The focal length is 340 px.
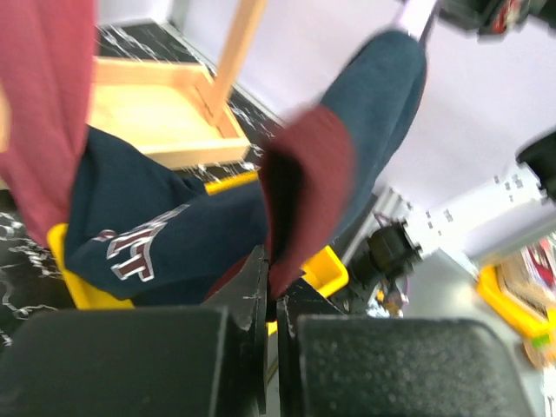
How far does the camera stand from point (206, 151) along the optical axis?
0.619m

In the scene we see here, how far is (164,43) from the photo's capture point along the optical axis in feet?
2.716

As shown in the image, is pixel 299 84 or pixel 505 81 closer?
pixel 505 81

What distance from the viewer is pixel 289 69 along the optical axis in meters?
0.840

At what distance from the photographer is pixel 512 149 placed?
68.9cm

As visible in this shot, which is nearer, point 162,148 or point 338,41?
point 162,148

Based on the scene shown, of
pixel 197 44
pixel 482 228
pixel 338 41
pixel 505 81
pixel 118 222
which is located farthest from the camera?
pixel 197 44

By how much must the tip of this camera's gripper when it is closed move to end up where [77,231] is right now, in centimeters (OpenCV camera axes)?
(-23.8, 0.4, 25.0)

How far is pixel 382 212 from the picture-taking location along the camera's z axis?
809 mm

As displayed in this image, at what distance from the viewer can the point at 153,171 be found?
0.482 meters

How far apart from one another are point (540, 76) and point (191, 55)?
75.0 cm

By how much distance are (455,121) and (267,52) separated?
0.475 meters

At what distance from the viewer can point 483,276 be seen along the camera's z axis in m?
0.820

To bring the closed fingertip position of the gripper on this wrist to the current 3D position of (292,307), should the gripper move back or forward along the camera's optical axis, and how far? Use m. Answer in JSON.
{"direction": "back", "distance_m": 0.064}

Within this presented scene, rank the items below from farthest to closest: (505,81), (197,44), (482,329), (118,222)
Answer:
(197,44) → (505,81) → (118,222) → (482,329)

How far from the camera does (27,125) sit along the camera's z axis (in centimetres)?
36.8

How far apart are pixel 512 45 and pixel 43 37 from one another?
72.4 centimetres

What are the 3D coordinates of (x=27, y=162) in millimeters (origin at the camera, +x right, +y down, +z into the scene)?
(-303, -59, 403)

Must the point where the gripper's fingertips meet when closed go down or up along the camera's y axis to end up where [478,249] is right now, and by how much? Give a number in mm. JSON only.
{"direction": "down", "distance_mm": 76}

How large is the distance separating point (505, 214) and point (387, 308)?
1.233 feet

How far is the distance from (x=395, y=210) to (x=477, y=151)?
0.718 ft

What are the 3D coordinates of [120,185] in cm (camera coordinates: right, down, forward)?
(-20.6, -3.4, 43.7)

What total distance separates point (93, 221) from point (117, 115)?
0.303 metres

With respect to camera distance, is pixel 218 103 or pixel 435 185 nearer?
pixel 218 103

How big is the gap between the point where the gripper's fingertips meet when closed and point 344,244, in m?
0.564

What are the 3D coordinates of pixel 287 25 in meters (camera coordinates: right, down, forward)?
(0.020, -0.434, 0.785)

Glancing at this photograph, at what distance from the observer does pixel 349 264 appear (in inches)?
25.57
